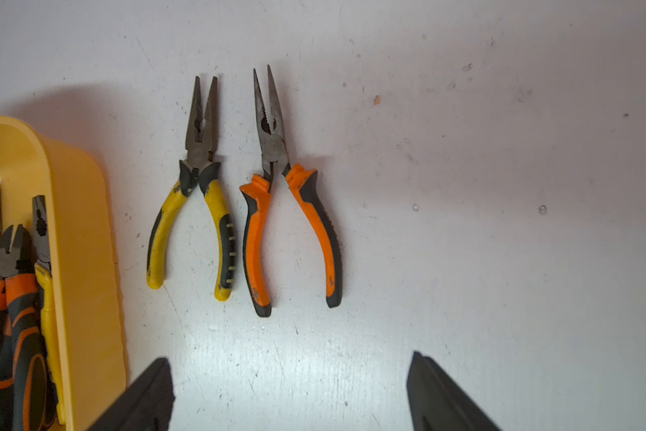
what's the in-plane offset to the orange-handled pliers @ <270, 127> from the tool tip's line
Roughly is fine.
24 millimeters left, 18 millimeters up
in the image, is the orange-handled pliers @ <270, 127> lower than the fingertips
no
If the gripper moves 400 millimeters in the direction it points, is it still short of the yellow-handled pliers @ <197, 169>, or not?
no
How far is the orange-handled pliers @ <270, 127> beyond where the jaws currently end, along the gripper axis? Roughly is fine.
183 millimeters
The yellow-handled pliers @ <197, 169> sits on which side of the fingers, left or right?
left
